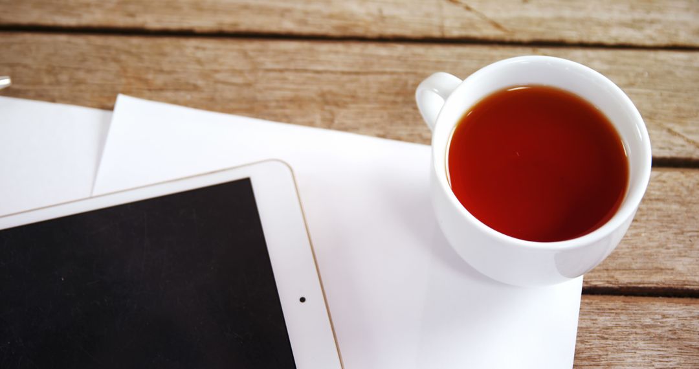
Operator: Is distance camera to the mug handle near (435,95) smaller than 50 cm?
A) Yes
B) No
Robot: A)
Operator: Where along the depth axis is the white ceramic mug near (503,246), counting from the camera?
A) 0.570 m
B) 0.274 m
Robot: B)
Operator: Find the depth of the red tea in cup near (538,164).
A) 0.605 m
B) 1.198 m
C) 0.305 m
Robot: C)
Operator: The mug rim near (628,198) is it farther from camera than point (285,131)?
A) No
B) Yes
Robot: A)
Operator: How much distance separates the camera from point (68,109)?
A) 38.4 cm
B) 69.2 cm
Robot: A)
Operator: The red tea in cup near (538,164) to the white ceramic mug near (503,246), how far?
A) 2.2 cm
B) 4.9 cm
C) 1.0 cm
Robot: B)
